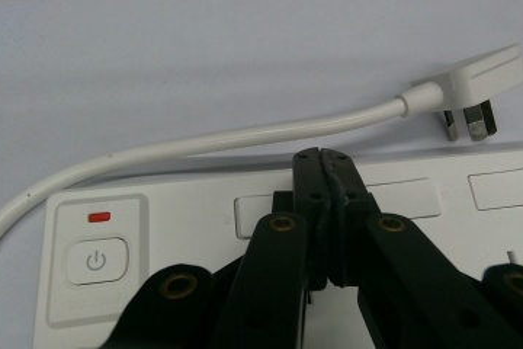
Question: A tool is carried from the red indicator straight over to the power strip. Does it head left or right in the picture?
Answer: Right

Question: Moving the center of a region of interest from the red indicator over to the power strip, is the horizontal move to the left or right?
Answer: Right

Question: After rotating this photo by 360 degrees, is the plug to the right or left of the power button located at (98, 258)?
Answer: Right

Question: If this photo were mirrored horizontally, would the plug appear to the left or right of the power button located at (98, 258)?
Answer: Left

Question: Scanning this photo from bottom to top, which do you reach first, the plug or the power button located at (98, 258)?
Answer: The power button

